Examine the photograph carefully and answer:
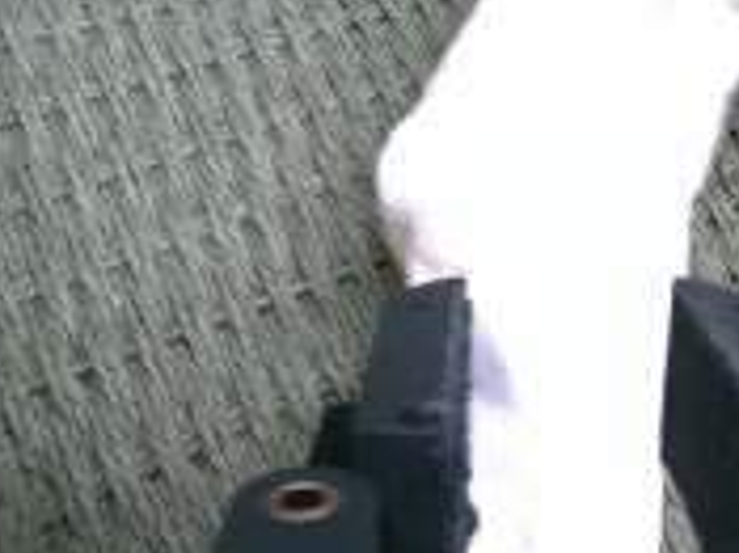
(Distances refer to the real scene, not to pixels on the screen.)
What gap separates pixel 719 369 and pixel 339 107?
0.623ft

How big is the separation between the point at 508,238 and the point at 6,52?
0.158 metres

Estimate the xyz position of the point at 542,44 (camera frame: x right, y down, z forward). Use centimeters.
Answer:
(3.9, -5.1, 20.1)

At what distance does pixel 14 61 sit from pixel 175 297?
8.6cm

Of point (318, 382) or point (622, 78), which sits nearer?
point (622, 78)

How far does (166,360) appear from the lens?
0.223m

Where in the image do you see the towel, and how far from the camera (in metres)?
[610,111], 0.198 metres

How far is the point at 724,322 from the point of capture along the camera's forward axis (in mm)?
91

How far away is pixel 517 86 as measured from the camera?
200 millimetres

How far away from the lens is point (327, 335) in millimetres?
228

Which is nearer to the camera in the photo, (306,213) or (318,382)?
(318,382)

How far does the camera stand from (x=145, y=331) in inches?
8.92

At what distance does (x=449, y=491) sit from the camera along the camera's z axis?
0.079 metres

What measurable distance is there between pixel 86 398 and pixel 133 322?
21mm

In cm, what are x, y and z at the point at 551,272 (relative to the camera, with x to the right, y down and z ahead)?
(3.8, -0.1, 18.7)

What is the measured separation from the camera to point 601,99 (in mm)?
198

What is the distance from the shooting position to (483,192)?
0.641 ft

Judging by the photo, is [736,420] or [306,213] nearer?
[736,420]
